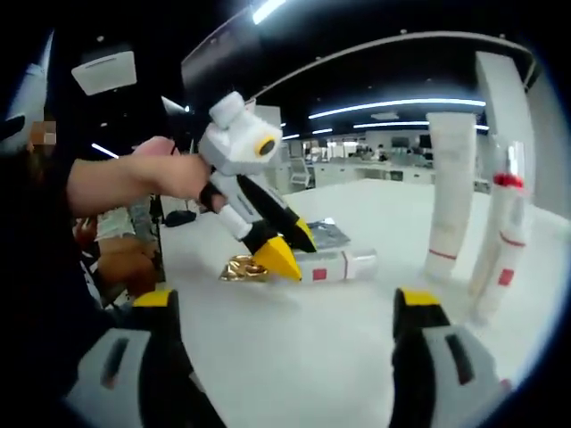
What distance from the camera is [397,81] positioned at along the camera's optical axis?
100.92 inches

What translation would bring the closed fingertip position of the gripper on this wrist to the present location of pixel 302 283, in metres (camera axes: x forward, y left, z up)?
(0.073, -0.009, -0.026)

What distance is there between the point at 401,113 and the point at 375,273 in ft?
17.277

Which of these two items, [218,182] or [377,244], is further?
[377,244]

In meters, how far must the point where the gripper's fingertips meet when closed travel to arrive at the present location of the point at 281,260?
0.047

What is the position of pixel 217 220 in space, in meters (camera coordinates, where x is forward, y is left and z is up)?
(0.471, 0.177, -0.025)

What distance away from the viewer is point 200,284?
202 millimetres

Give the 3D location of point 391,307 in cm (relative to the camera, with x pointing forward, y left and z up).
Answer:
(14.0, -10.2, -9.2)

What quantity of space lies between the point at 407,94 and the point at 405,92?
0.286ft

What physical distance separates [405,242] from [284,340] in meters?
0.244

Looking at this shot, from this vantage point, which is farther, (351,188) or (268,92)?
(268,92)

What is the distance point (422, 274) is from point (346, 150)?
5065 millimetres

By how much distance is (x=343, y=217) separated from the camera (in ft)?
1.368

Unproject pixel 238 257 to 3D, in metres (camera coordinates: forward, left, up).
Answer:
(0.268, 0.069, -0.069)

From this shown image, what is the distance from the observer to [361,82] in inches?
117.84

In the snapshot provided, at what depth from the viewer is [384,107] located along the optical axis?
12.348 ft

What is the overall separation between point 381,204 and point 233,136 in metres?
0.461

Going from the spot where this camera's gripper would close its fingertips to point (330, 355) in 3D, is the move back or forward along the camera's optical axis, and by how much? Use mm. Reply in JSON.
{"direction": "back", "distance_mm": 22}

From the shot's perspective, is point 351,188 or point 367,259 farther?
point 351,188

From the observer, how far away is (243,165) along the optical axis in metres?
0.186

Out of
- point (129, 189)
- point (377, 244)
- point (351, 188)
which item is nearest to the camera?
point (129, 189)

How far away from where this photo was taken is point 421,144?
11.791 feet

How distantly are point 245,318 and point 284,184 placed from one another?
378.8cm

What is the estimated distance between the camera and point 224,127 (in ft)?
0.547

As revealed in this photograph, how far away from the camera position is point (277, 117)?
4571mm

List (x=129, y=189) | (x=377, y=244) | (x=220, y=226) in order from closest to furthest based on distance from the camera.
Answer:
(x=129, y=189)
(x=377, y=244)
(x=220, y=226)

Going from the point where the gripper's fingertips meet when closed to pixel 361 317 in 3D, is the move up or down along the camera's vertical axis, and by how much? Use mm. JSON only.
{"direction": "down", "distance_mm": 40}
